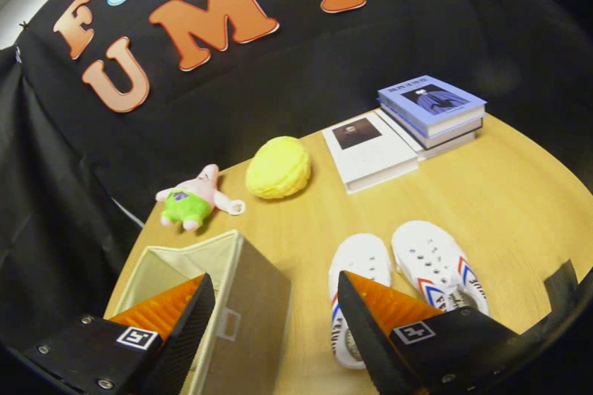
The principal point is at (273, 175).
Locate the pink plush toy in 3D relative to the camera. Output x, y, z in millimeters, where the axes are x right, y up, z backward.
(-194, -60, -582)

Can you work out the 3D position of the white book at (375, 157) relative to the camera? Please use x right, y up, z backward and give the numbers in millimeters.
(203, 43, -464)

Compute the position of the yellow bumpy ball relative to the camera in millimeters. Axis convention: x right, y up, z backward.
(9, 12, -499)

